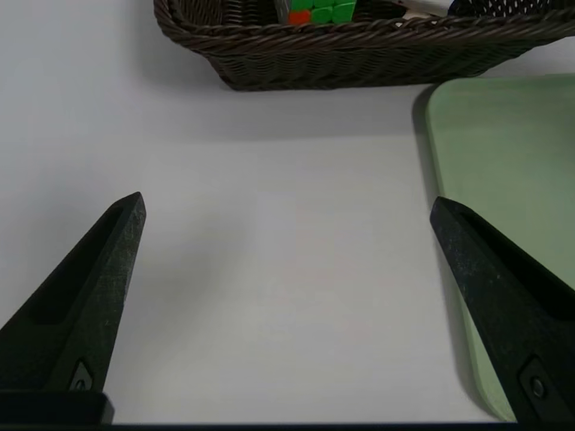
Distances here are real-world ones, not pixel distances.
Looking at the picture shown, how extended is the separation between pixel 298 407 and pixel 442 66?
278 millimetres

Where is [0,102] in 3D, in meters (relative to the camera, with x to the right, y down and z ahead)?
(-0.265, -0.105, 0.333)

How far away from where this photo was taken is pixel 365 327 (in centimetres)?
28.0

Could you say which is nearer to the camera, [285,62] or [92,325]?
[92,325]

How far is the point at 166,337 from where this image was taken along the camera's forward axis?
272 mm

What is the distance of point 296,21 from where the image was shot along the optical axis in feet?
1.023

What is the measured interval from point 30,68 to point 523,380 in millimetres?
432

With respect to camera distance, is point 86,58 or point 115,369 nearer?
point 115,369

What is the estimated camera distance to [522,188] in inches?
12.60

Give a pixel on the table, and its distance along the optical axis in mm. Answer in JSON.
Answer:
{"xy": [257, 269], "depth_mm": 291}

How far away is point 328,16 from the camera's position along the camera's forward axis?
31.8 centimetres

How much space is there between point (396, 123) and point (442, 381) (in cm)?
20.4

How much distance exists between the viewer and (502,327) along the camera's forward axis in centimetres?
9.2

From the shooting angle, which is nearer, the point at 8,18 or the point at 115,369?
the point at 115,369

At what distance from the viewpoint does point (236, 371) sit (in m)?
0.266

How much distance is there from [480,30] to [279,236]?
18.9cm

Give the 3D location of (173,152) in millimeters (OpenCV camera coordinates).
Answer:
(-97, -54, 322)

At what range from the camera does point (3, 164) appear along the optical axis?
0.313 metres
